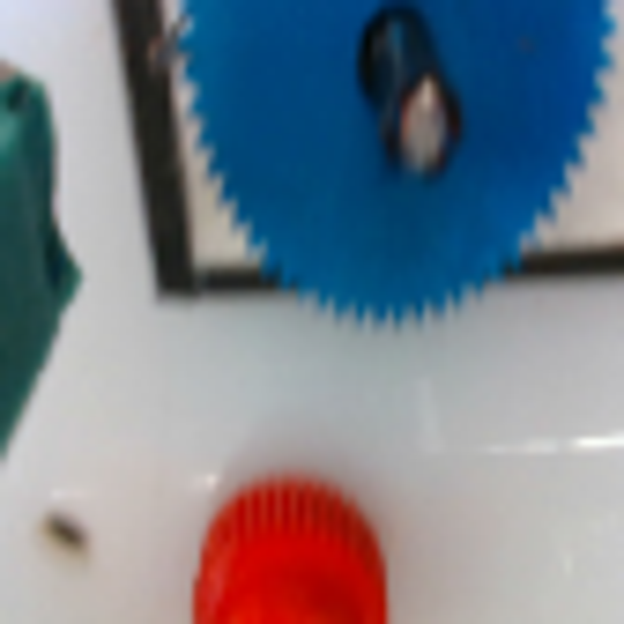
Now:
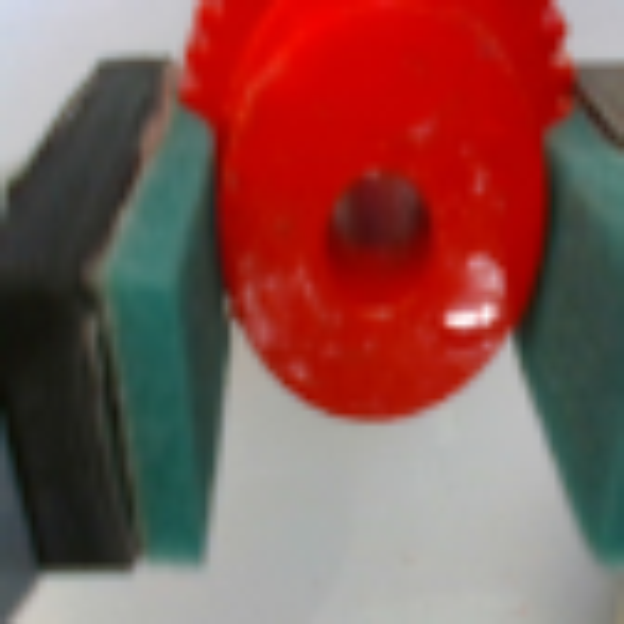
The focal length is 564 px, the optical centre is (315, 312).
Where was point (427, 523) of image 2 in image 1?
[382, 496]
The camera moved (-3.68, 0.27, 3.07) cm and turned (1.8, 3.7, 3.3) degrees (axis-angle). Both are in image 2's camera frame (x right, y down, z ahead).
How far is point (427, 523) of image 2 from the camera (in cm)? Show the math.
In image 1: (382, 496)
Lens distortion: too large to triangulate
Depth by eye: about 30.5 cm
